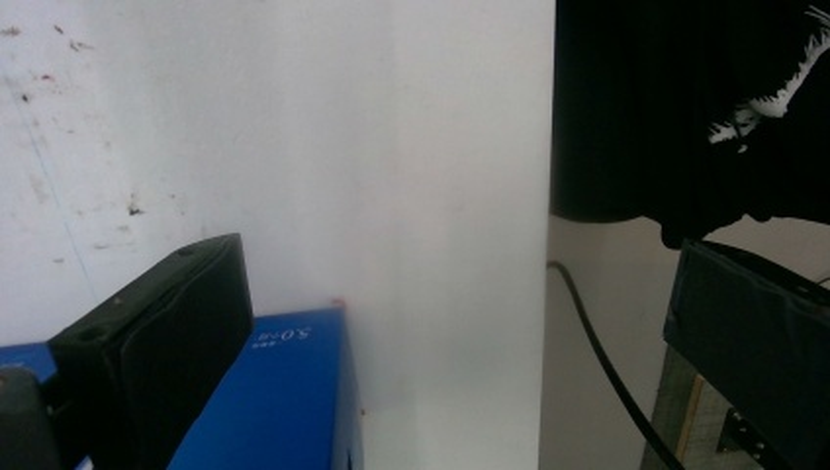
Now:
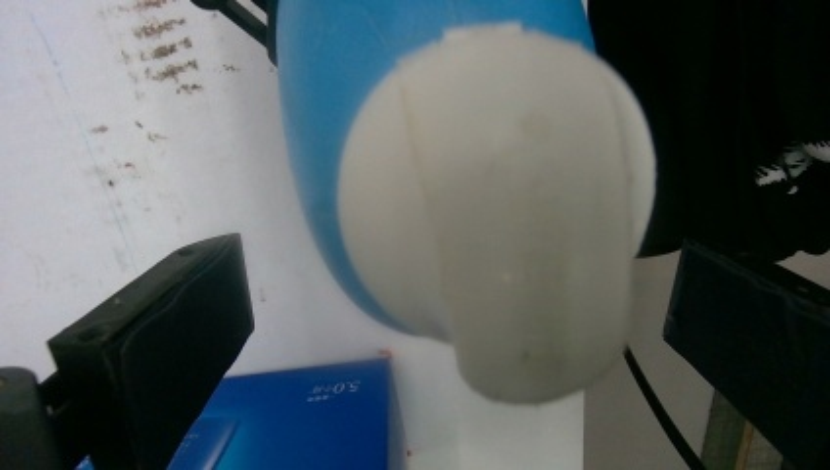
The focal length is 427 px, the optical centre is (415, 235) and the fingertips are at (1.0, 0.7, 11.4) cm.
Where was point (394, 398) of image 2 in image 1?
[347, 353]
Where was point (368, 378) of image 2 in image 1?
[321, 328]
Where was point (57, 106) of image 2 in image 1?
out of view
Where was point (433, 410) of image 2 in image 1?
[390, 364]
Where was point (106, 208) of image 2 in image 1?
[20, 128]
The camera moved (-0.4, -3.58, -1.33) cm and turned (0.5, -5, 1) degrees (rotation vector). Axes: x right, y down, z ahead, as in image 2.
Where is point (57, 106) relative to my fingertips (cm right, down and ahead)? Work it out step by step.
Same point in image 1: out of view, so can't triangulate
Depth by eye: about 24.0 cm
Right of the camera: about -20.4 cm
Down from the camera: about -7.3 cm
From the fingertips = (right, down, depth) - fingertips = (-20.4, -7.3, 24.0) - (1.0, 0.7, 11.4) = (-21.4, -8.0, 12.6) cm
Between the fingers? no
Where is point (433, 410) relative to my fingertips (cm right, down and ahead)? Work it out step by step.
Same point in image 1: (390, 364)
Lens distortion: small
Corrected for the turn = (390, 364) rotated by (-0.5, 5, -1) degrees = (430, 368)
Parallax in y = 368 - 410 = -42 px
Pixels from centre = 368 - 235 = 133 px
Depth = (focal length * move down - pixels from centre * move ahead) / parallax = (427 * (-3.58) - 133 * (-1.33)) / (-42) = (-1528.66 - (-176.89)) / (-42) = -1351.77 / (-42) = 32.2 cm
Right of the camera = (x - centre x) * depth / focal length = (433 - 415) * 32.2 / 427 = 1.4 cm
Down from the camera = (y - centre y) * depth / focal length = (410 - 235) * 32.2 / 427 = 13.2 cm
From the fingertips = (right, down, depth) - fingertips = (1.4, 13.2, 32.2) - (1.0, 0.7, 11.4) = (0.4, 12.5, 20.8) cm
Between the fingers? no
